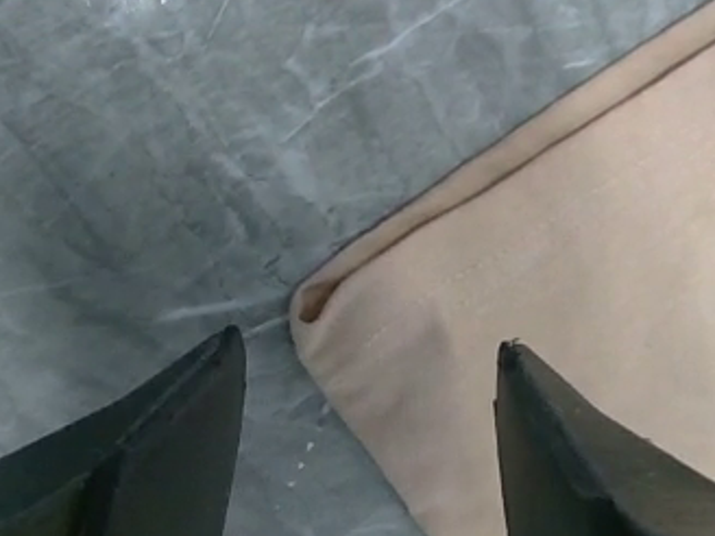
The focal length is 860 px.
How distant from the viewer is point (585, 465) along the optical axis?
0.294ft

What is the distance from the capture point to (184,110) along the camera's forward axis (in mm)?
147

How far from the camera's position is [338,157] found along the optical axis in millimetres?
159

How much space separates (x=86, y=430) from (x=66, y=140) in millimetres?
60

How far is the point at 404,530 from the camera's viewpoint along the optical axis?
0.190m

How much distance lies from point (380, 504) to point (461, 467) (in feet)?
0.065

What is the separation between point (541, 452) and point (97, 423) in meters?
0.053

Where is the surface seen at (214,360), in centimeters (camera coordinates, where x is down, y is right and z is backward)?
(1.4, -2.1, -13.0)

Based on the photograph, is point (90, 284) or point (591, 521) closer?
point (591, 521)

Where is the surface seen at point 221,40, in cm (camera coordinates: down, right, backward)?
(-3.9, -2.3, -14.6)

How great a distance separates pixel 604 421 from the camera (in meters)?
0.104

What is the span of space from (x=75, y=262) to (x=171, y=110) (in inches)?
1.21

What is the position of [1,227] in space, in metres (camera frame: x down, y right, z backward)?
(-0.007, -0.058, -0.142)

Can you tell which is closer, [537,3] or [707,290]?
[537,3]

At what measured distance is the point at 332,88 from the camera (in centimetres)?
15.5

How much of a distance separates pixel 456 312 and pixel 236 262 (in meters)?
0.048

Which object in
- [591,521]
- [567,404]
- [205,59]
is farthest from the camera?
[205,59]

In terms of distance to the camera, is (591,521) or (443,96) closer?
(591,521)

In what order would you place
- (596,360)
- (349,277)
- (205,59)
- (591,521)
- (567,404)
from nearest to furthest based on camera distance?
(591,521), (567,404), (205,59), (349,277), (596,360)

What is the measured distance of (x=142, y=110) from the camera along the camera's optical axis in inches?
5.70

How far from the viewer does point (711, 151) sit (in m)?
0.190

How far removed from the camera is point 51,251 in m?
0.146

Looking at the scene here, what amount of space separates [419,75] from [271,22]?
0.030 metres
